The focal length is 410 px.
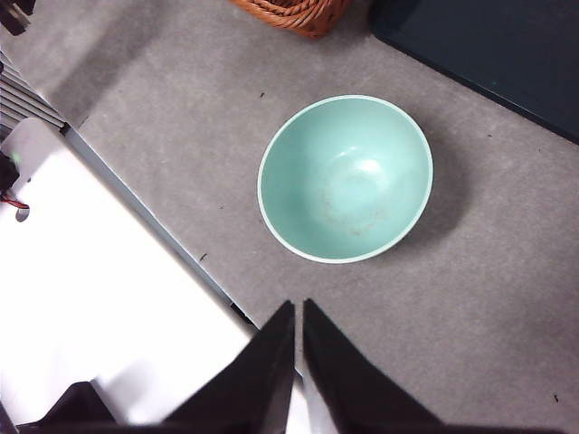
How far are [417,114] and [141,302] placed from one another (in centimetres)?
28.5

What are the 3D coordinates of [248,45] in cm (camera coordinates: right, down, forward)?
(-4.7, -16.7, 40.0)

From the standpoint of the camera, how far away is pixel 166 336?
0.346m

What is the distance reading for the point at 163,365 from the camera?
34.0 cm

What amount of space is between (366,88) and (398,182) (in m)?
0.096

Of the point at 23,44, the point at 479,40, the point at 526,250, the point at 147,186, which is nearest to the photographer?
the point at 526,250

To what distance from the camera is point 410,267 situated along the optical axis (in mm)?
300

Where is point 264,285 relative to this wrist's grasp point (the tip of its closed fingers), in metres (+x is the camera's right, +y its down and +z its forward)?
(-0.027, 0.027, 0.209)

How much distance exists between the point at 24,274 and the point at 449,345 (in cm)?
40.4

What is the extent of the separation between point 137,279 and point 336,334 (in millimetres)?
315

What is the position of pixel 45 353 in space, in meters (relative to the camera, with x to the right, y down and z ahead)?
(-0.234, 0.129, 0.382)

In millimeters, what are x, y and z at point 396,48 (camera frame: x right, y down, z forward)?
(85, -142, 347)

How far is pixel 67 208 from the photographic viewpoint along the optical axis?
0.419 meters

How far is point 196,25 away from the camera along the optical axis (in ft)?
1.407

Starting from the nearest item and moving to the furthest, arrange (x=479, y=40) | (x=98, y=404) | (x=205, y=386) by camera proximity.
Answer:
1. (x=205, y=386)
2. (x=479, y=40)
3. (x=98, y=404)

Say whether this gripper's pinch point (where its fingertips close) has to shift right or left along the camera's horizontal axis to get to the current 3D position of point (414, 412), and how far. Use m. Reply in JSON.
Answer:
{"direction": "right", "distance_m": 0.019}

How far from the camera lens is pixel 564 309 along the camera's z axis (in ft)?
0.859

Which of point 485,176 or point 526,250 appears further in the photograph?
point 485,176

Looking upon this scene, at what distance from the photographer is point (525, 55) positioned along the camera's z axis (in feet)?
1.006

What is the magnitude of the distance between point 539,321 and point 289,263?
0.178 m

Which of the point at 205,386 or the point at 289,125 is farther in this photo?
the point at 289,125

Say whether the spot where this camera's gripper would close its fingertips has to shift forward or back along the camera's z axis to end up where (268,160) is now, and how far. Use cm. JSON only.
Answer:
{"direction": "forward", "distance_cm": 17.5}

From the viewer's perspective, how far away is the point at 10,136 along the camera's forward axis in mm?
472

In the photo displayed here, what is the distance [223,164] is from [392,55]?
0.572 feet

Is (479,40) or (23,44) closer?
(479,40)

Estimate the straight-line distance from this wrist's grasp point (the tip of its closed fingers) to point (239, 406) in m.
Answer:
0.054

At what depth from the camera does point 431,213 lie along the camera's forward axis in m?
0.304
